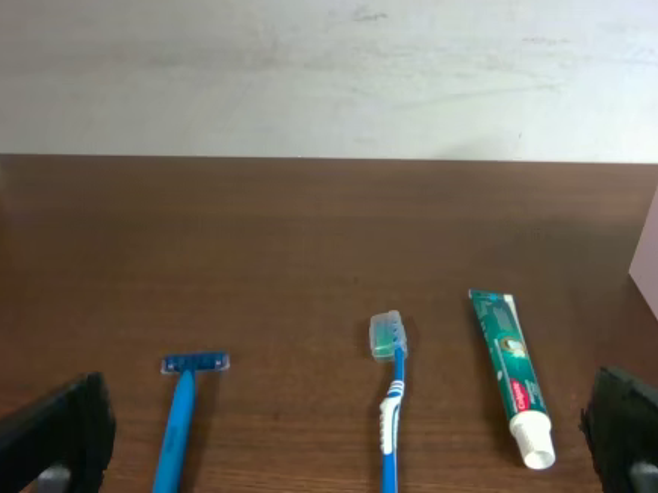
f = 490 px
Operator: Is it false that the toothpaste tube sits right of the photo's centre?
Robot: No
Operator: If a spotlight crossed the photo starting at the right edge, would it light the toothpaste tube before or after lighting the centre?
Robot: Before
